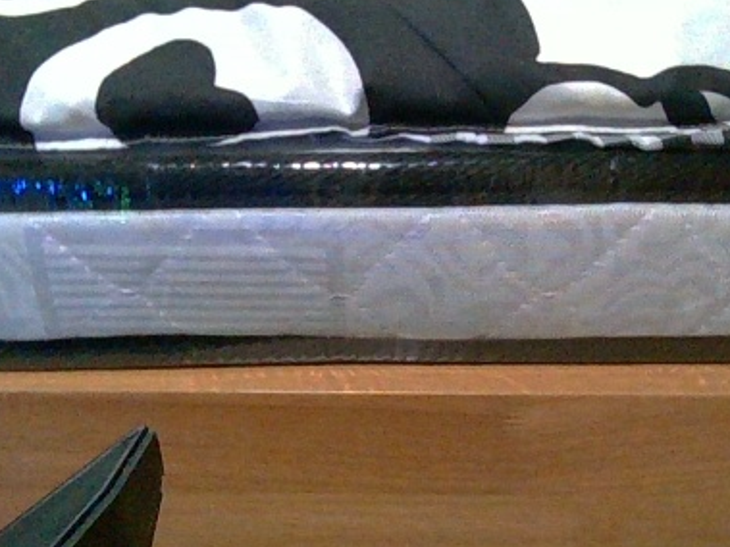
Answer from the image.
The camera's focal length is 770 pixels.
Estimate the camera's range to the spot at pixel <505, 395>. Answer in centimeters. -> About 28.1 centimeters from the camera.
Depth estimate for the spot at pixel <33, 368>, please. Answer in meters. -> It's roughly 0.303 meters from the lens.
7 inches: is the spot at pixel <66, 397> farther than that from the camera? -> yes
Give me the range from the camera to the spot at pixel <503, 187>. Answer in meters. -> Approximately 0.273 meters.
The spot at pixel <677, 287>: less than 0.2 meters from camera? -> no
